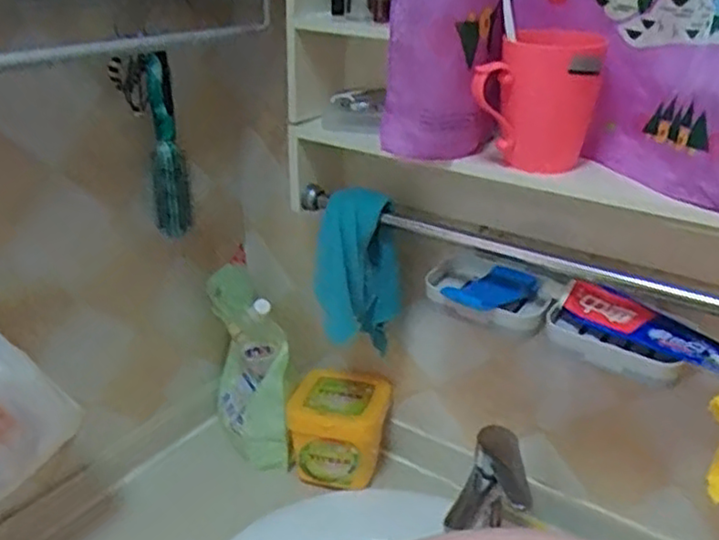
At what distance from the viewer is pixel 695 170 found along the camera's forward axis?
0.54 metres

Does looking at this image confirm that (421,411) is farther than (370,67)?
Yes

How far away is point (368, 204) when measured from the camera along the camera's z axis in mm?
712

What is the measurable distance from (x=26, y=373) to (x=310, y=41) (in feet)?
1.40

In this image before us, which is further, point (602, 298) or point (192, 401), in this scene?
point (192, 401)

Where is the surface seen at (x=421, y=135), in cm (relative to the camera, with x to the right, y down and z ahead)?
(5.6, -12.3, 63.0)

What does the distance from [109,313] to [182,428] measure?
0.21 m

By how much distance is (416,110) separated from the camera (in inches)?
24.38

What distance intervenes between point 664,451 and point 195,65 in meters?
0.64

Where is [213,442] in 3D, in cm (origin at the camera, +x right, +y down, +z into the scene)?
(-20.7, 24.4, 97.6)

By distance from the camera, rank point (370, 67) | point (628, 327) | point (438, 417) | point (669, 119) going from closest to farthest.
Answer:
1. point (669, 119)
2. point (628, 327)
3. point (370, 67)
4. point (438, 417)

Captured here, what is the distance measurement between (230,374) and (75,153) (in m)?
0.38

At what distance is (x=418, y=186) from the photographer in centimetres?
83.8

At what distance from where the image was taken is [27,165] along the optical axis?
29.59 inches

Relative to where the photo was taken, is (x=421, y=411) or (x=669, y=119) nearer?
(x=669, y=119)

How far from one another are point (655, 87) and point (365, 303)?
365 millimetres

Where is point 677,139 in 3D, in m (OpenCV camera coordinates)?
(0.251, -0.103, 0.546)

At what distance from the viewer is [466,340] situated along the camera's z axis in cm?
84.2

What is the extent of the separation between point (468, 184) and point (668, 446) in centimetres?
36.6

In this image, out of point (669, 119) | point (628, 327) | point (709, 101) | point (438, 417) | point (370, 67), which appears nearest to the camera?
point (709, 101)

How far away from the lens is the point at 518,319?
2.205 ft

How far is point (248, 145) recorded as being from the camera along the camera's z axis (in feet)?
2.84

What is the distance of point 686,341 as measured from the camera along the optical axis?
24.31 inches
